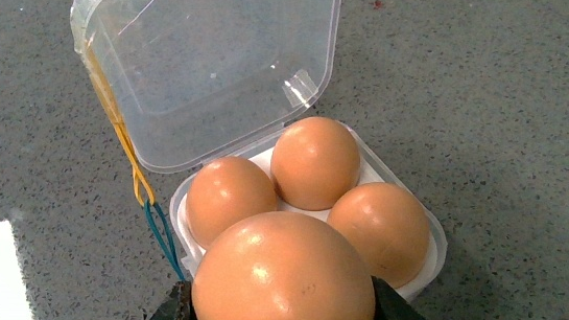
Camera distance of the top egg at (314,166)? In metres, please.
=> 0.178
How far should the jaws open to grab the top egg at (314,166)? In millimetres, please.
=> 39
